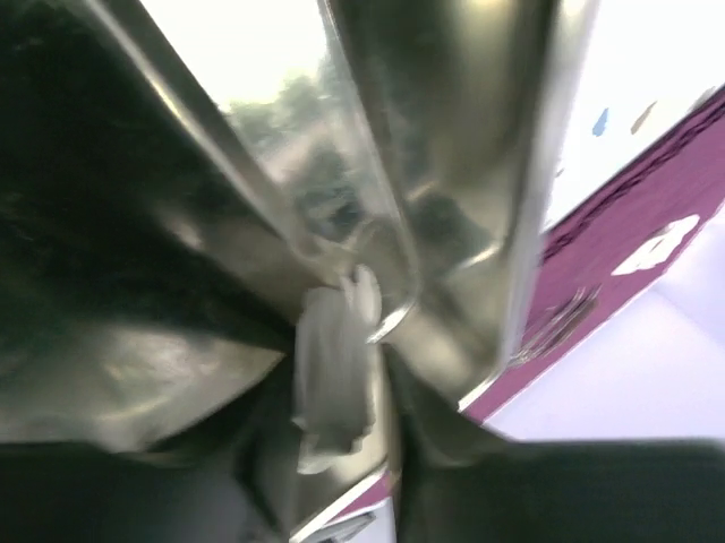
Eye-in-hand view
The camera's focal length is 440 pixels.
**Question:** Checking: how far is the spot at column 565, row 369 from my camera right now?
(A) 1.44 metres
(B) 3.73 metres
(C) 2.32 metres
(D) 0.89 metres
**Answer:** (D)

**Question:** Who is nearer to the camera, the white gauze square near column 331, row 373 or the spot at column 634, row 85?
(A) the white gauze square near column 331, row 373
(B) the spot at column 634, row 85
**Answer:** (A)

**Question:** Where along the depth axis is the spot at column 460, row 419, counting from the camera?
(A) 0.02 metres
(B) 0.16 metres
(C) 0.04 metres
(D) 0.08 metres
**Answer:** (D)

**Question:** What's the camera's distance to the spot at column 324, row 191?
(A) 0.10 metres
(B) 0.22 metres
(C) 0.05 metres
**Answer:** (A)

